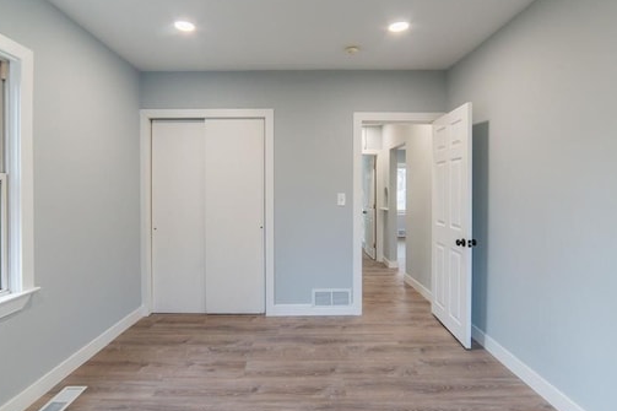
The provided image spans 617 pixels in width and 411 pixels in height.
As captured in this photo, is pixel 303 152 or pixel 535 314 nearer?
pixel 535 314

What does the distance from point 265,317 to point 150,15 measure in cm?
276

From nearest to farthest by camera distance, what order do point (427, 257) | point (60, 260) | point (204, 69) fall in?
point (60, 260) → point (204, 69) → point (427, 257)

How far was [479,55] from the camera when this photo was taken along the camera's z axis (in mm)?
3008

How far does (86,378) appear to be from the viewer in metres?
2.45

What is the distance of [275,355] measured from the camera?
2802mm

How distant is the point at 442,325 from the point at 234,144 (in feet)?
8.81

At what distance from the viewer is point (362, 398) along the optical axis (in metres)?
2.18

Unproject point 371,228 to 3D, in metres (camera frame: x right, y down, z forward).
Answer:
(1.27, 0.48, 7.31)

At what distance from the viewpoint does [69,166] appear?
256 cm

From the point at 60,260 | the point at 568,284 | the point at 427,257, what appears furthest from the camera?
the point at 427,257

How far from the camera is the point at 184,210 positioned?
3.79 meters

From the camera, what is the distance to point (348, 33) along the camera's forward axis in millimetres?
2801

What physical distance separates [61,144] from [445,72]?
3373 millimetres

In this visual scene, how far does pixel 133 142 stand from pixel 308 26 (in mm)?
2022

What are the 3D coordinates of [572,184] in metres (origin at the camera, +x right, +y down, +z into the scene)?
(1.46, -0.11, 1.99)

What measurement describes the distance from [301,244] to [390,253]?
120 inches

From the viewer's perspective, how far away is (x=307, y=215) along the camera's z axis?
3697mm

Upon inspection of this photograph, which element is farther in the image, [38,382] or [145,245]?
[145,245]

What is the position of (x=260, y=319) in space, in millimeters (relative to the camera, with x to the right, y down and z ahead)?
(-474, 1139, 3608)

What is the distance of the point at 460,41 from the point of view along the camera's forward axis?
2.93 metres

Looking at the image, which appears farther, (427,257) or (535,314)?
(427,257)

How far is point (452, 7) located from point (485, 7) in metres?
0.22
